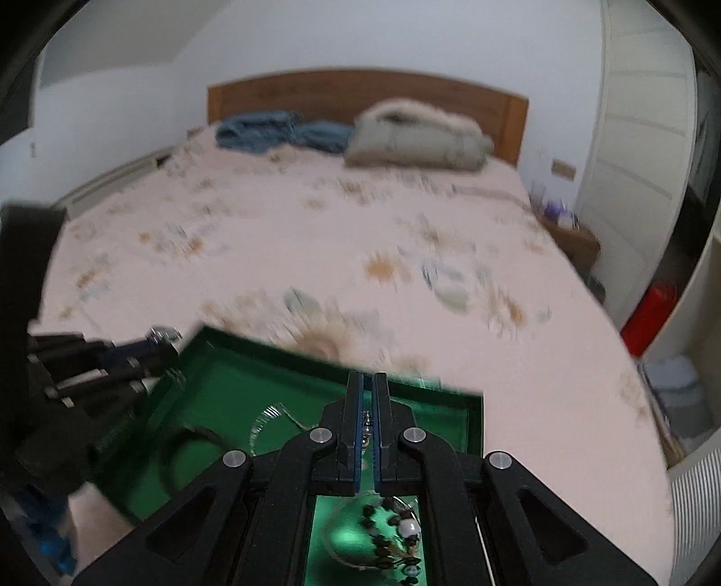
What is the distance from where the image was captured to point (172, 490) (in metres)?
0.152

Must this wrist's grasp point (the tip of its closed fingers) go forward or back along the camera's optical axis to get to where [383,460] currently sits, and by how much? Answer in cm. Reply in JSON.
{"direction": "back", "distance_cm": 5.6}

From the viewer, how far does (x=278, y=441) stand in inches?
8.35

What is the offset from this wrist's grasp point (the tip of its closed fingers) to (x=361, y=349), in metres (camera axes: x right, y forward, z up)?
(-0.008, 0.169, -0.008)

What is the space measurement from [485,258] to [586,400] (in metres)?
0.329

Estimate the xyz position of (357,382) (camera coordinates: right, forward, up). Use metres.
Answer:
(-0.004, 0.116, -0.032)

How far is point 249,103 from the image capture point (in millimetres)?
1212

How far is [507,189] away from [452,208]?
0.379m

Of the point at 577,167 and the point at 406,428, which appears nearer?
the point at 406,428

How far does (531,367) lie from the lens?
0.966ft

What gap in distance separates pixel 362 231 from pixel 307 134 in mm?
820

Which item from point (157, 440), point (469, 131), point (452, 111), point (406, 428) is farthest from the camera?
point (452, 111)

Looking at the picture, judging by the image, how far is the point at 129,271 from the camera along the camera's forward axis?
382 millimetres

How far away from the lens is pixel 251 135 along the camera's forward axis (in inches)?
40.29

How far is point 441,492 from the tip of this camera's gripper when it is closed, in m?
0.075

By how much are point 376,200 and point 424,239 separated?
23.8cm

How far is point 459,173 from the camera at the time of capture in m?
0.907

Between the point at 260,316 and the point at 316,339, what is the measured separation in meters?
0.081

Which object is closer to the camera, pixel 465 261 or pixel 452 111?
pixel 465 261

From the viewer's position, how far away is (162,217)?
1.897 ft

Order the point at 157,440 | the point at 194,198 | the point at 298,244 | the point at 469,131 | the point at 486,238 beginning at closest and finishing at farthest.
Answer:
the point at 157,440 → the point at 298,244 → the point at 486,238 → the point at 194,198 → the point at 469,131

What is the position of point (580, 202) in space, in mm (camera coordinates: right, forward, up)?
(1278, 1217, 631)

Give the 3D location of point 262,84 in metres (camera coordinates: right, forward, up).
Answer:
(-0.610, 1.136, 1.290)

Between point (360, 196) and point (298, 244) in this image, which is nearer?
point (298, 244)

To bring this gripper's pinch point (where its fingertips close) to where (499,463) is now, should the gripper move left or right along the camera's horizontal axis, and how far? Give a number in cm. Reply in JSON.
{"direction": "right", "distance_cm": 3.7}

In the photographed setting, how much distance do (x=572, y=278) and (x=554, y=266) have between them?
0.053 metres

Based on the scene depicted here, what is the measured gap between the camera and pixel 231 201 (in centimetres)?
65.2
